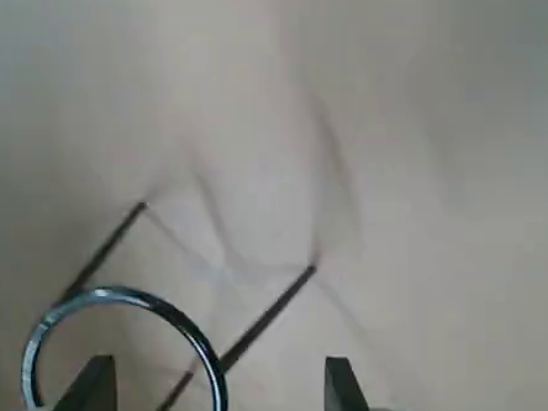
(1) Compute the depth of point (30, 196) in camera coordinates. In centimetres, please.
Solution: Depth: 29.7 cm.
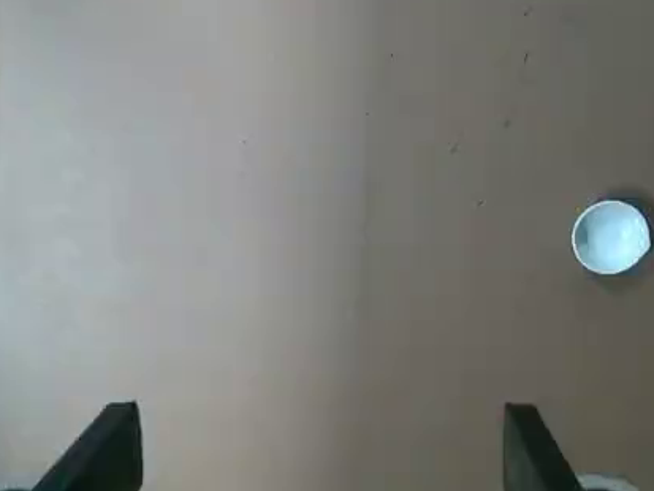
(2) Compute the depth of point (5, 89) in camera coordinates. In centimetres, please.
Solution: Depth: 58.5 cm.
